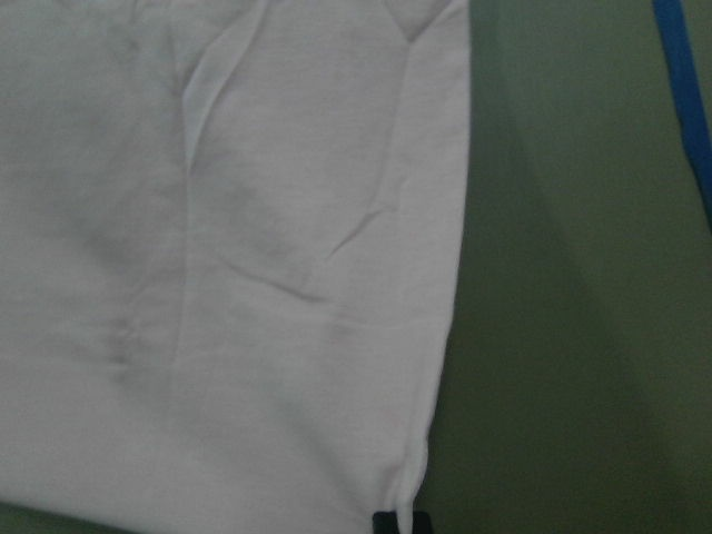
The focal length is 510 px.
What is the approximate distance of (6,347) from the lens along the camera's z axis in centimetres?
21.4

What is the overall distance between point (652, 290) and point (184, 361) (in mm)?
184

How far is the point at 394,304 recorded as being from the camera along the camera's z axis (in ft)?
0.66

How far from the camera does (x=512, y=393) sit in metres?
0.20

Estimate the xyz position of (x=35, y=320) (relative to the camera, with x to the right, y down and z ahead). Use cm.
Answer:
(-13.3, 2.3, 21.2)

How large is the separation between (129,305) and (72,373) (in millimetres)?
38

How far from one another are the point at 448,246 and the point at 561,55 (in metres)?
0.08

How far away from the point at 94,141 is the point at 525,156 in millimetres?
170

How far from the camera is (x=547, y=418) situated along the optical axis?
19.9 centimetres

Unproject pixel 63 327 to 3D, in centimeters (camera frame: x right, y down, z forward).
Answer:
(-12.1, 2.6, 21.1)

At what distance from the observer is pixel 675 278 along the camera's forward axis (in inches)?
7.55

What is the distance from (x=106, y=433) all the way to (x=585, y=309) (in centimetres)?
19.8

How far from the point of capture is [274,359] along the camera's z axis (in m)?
0.20

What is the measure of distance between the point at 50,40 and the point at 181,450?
173 millimetres

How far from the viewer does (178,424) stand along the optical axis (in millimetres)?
209

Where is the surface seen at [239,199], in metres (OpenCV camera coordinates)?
(-0.046, -0.026, 0.201)

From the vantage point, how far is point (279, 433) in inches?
7.90

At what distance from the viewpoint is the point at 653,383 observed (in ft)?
0.64
